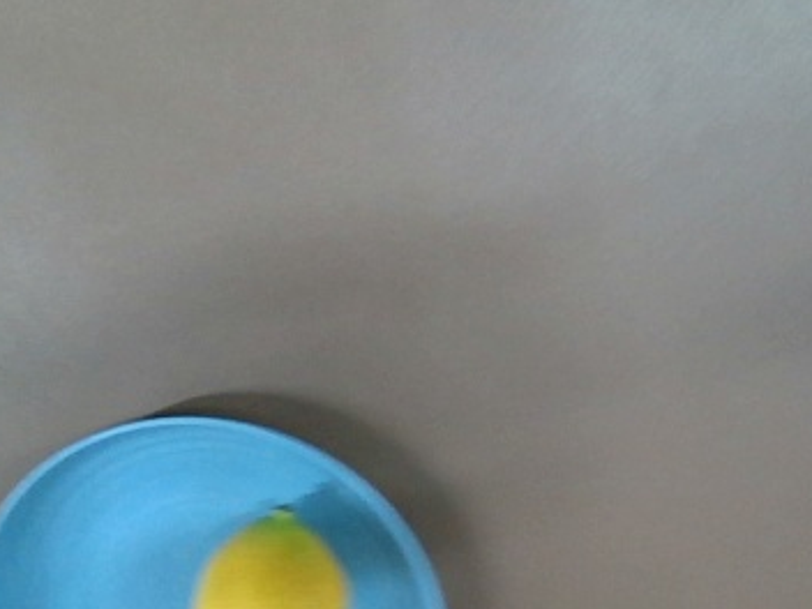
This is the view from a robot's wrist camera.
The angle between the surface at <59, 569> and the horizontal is 23°.
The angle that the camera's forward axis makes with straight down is 10°.
